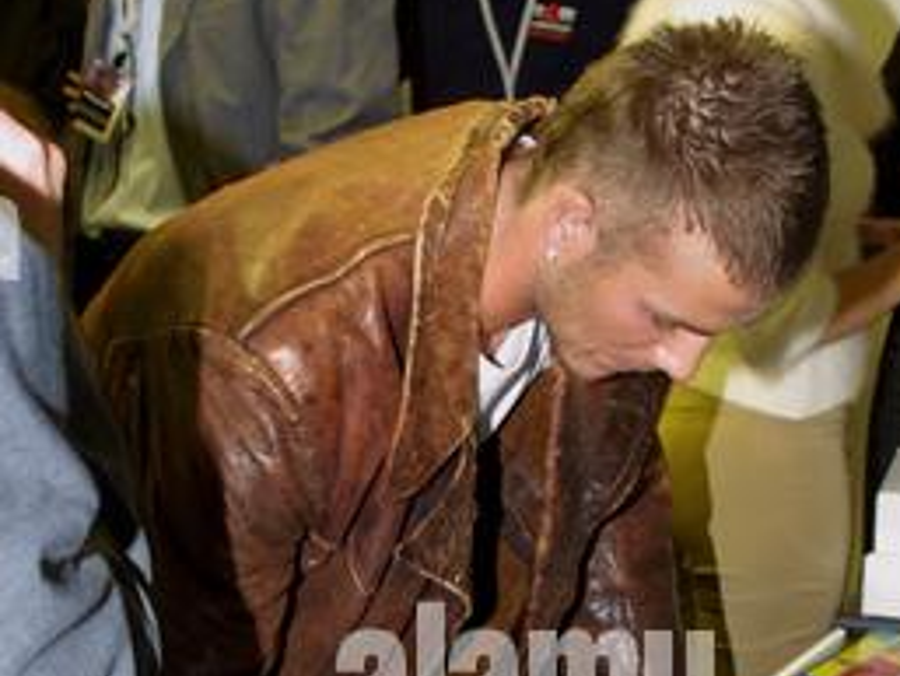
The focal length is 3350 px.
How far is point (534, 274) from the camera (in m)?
2.439
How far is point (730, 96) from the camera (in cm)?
236.3
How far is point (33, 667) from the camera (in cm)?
179.9
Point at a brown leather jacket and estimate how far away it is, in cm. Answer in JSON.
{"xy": [355, 509], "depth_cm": 244.2}
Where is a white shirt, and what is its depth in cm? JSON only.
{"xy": [509, 373], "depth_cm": 256.3}
